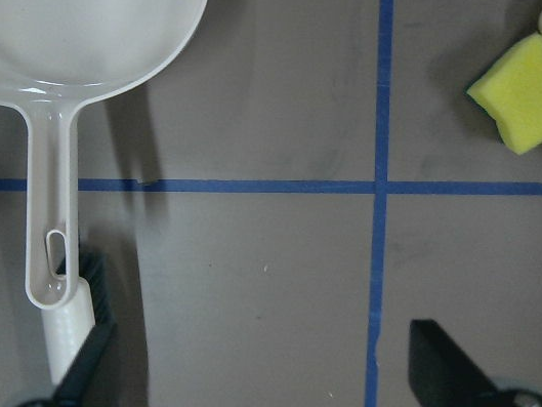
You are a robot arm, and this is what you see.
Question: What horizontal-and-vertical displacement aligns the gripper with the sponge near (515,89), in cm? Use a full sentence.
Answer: To line the gripper up with the sponge near (515,89), it should move 17.9 cm right and 9.0 cm up.

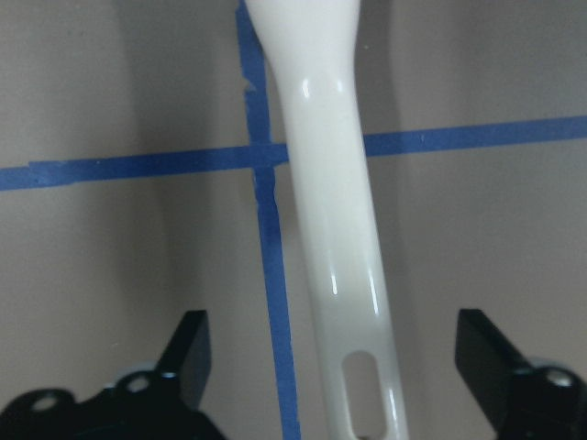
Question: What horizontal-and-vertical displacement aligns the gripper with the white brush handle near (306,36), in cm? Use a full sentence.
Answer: To line the gripper up with the white brush handle near (306,36), it should move 0.9 cm left and 9.6 cm up.

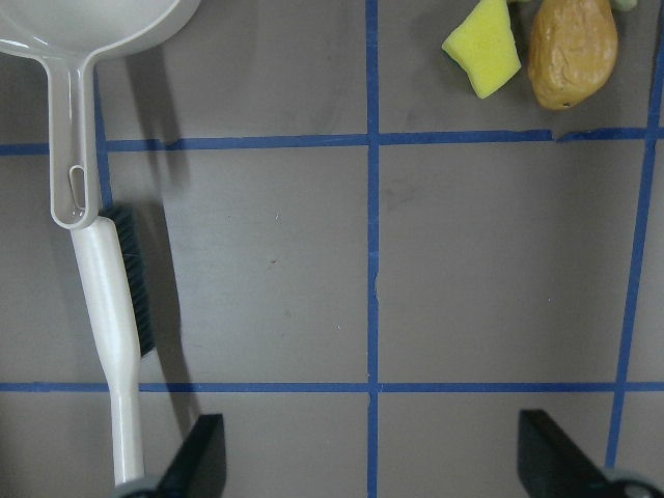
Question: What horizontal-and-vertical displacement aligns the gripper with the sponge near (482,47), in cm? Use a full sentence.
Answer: To line the gripper up with the sponge near (482,47), it should move 10.0 cm right and 19.1 cm up.

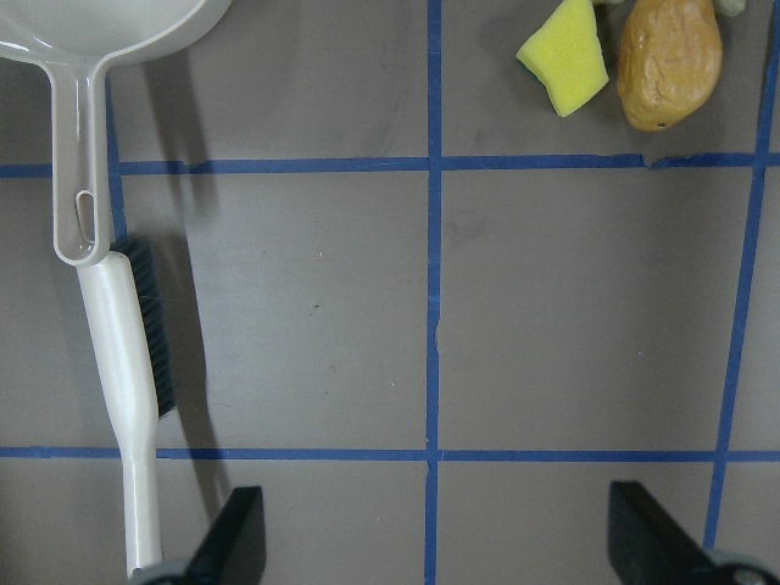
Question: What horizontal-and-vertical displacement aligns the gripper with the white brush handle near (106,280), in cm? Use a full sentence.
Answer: To line the gripper up with the white brush handle near (106,280), it should move 21.0 cm left and 4.3 cm up.

